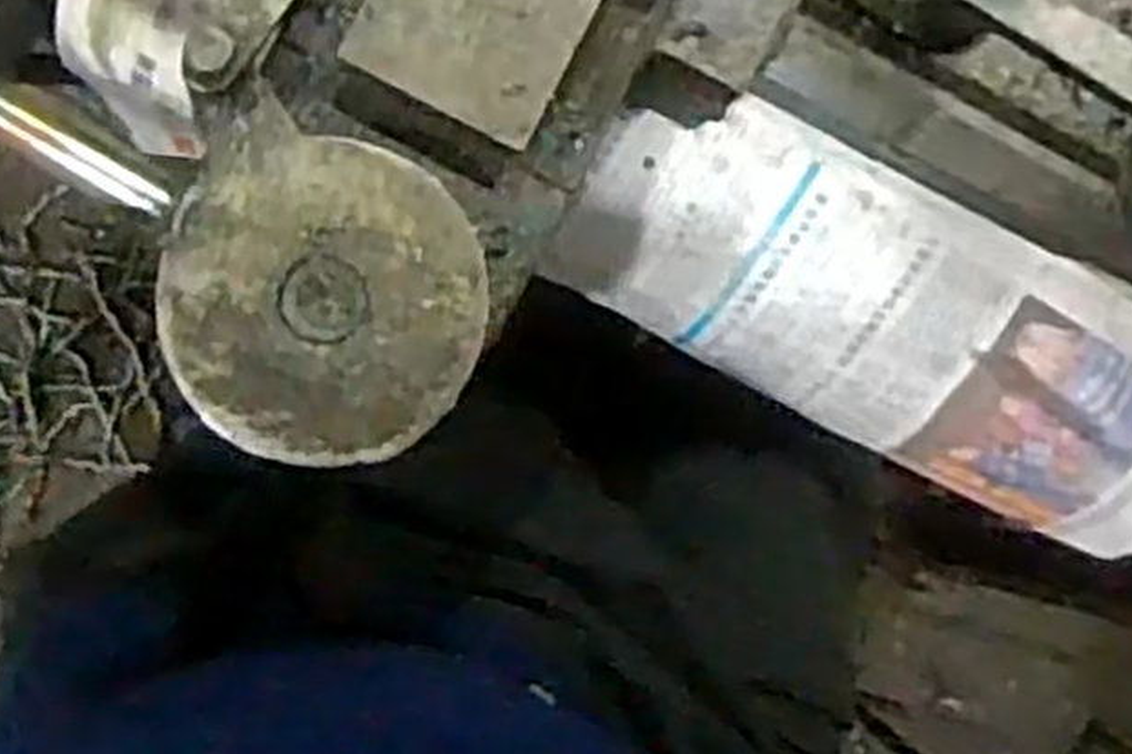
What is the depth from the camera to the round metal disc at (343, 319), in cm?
44.0
